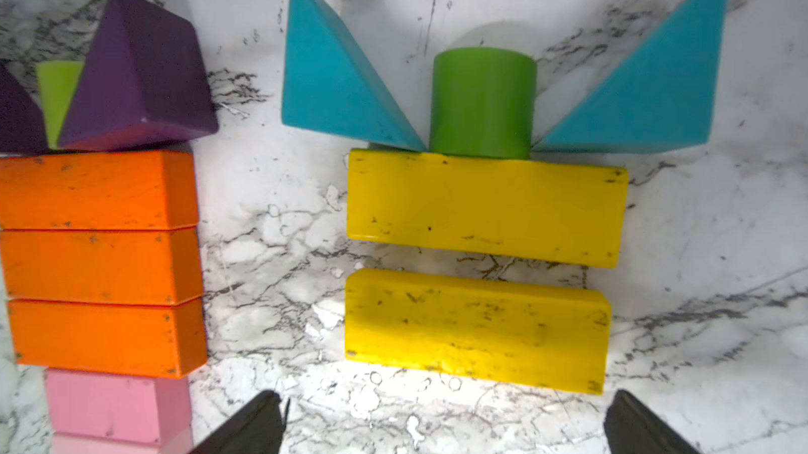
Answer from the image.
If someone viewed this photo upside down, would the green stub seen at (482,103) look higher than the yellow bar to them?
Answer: no
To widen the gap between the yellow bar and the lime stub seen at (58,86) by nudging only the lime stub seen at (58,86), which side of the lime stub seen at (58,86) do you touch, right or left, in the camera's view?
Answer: right
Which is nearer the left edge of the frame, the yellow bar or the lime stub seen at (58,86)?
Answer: the lime stub
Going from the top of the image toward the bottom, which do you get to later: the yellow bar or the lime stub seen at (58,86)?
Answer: the yellow bar
